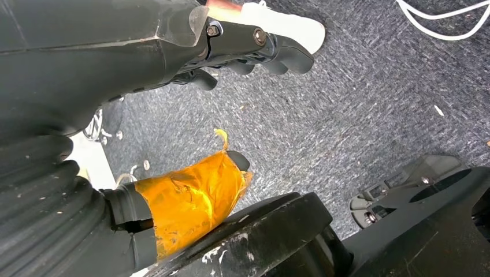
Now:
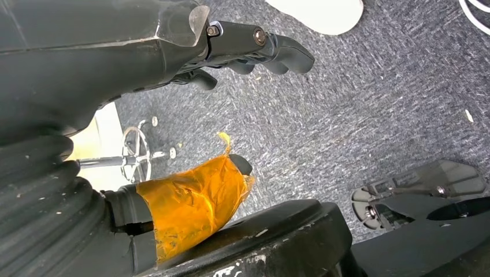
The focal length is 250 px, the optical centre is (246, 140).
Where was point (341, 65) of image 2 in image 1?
[315, 83]
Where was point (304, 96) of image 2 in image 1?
[286, 117]
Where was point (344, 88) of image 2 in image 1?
[322, 104]
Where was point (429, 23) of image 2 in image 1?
[384, 35]
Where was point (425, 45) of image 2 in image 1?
[386, 54]
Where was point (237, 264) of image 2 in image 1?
[223, 243]
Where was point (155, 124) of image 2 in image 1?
[147, 168]
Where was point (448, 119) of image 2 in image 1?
[421, 116]
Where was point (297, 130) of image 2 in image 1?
[286, 150]
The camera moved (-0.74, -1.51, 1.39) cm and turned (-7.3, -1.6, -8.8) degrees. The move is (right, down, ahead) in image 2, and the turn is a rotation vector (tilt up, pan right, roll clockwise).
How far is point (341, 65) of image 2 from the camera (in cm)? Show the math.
Same point in image 1: (315, 83)
Lens distortion: small
Corrected for the turn = (315, 83) rotated by (7.3, 1.6, 8.8) degrees = (336, 60)
Disparity in x = 336 - 341 = -5 px, too small to triangulate
Depth ~ 60.4 cm
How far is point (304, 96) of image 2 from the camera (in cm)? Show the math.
Same point in image 1: (286, 117)
Lens distortion: small
Corrected for the turn = (286, 117) rotated by (7.3, 1.6, 8.8) degrees = (300, 91)
Disparity in y = 91 - 96 = -5 px, too small to triangulate
Depth ~ 66.7 cm
